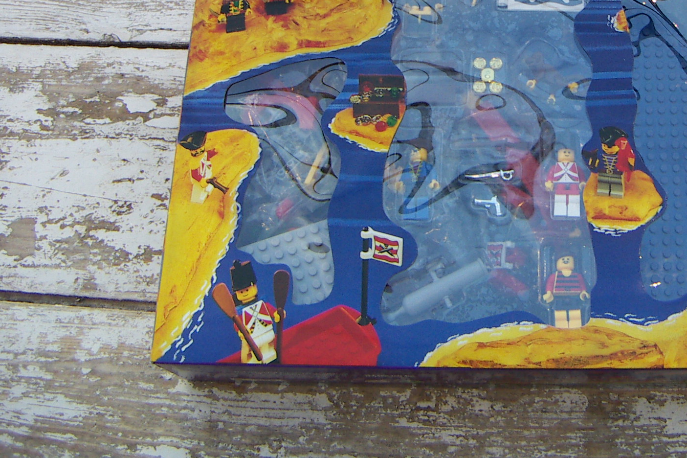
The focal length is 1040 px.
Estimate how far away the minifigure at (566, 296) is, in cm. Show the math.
Endpoints: (557, 259), (580, 327)
Physical size ≈ 4.3 cm
Size in pixels = √((580 − 557)² + (327 − 259)²) = 72 px
Distance = focal length × physical size ÷ size in pixels = 1040 × 4.3 ÷ 72 = 62.1 cm
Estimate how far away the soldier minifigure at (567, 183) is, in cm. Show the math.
Endpoints: (564, 147), (564, 219)
Physical size ≈ 4.4 cm
Size in pixels = 219 − 147 = 72 px
Distance = focal length × physical size ÷ size in pixels = 1040 × 4.4 ÷ 72 = 63.6 cm
